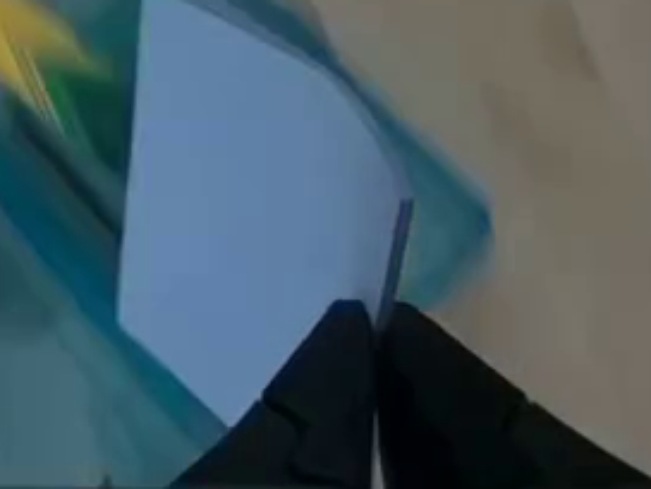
Prompt: the camera and point (410, 377) less than 2 inches apart? Reply YES or NO.
Response: NO

Prompt: Point (556, 226) and point (190, 152): distance? Use inches. A rough figure will do. Reply in plain English.
Response: Somewhere around 7 inches.

Prompt: how far away is point (556, 226) from the camera in this shot
Use inches. A rough figure will do. Reply in plain English.
Response: 12 inches.

Prompt: So how far away from us is point (211, 200) in this picture? Use inches. A rough figure will do. Reply in plain English.
Response: Roughly 5 inches from the viewpoint.

